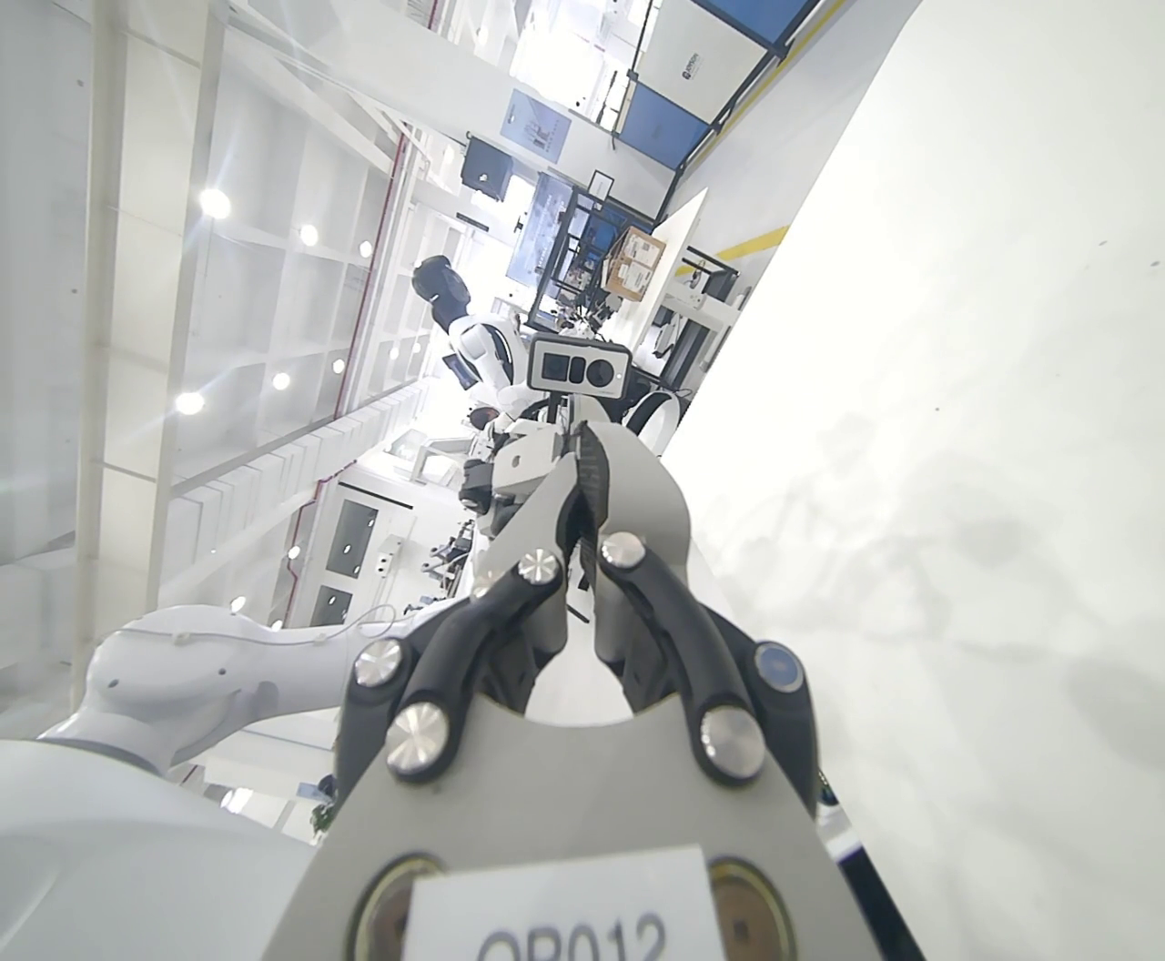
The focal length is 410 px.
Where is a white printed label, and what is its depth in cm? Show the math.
Location: (644, 905)
Edges: (410, 903), (712, 903)
Size in pixels = 712 - 410 = 302 px
Actual size ≈ 3.3 cm
Depth = focal length * actual size / size in pixels = 410 * 3.3 / 302 = 4.5 cm
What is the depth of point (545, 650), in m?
0.09
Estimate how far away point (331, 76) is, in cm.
323.5
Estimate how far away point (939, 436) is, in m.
0.22
